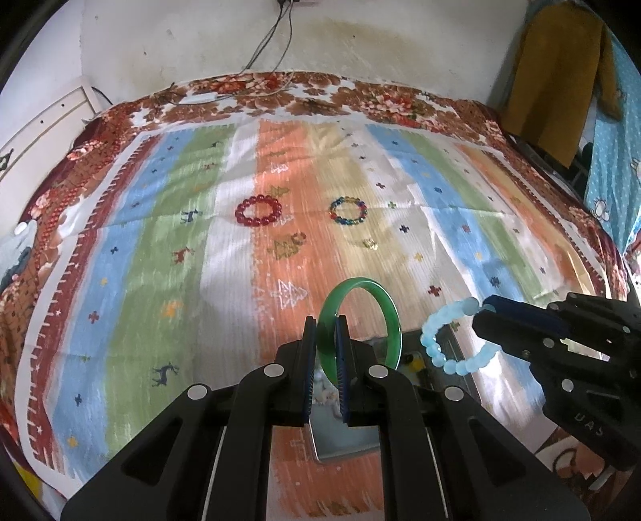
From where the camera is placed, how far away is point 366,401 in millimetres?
68

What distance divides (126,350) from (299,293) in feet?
0.724

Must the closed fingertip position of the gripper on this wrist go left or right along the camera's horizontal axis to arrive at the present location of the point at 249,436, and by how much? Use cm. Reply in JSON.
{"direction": "left", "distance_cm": 1.9}

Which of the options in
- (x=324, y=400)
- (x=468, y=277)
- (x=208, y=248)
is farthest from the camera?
(x=468, y=277)

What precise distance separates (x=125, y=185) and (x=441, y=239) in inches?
24.72

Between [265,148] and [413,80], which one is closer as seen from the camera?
[265,148]

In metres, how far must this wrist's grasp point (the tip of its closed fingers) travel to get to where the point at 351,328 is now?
0.142

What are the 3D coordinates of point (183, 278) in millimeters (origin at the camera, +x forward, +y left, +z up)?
(271, 176, -17)

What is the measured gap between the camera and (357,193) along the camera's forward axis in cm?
41.8

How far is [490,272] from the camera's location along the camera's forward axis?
350 mm

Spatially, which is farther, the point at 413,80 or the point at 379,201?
the point at 413,80

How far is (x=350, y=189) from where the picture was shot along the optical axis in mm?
424

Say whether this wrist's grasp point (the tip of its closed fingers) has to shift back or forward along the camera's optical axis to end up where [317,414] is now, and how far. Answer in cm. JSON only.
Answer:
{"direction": "forward", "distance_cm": 6.8}

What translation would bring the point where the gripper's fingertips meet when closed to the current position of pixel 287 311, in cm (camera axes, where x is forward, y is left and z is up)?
(13.7, 4.1, -1.7)

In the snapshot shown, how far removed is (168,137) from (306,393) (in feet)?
2.381

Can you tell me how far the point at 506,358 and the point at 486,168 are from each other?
0.662 metres

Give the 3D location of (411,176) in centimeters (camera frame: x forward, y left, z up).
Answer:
(48.4, -18.7, 19.0)

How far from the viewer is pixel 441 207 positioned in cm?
43.1

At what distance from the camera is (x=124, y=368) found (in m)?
0.182

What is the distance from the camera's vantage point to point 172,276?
269mm

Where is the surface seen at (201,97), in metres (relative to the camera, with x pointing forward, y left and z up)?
(0.665, 0.451, 0.612)

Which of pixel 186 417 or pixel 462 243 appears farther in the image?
pixel 462 243

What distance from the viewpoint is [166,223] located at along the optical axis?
1.057 ft

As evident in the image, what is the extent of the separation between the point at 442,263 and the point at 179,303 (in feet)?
1.186

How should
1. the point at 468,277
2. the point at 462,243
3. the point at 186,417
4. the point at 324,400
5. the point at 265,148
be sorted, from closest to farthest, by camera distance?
the point at 186,417 → the point at 324,400 → the point at 468,277 → the point at 462,243 → the point at 265,148

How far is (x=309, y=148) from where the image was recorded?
0.512 m

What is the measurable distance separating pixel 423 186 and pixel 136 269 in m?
0.534
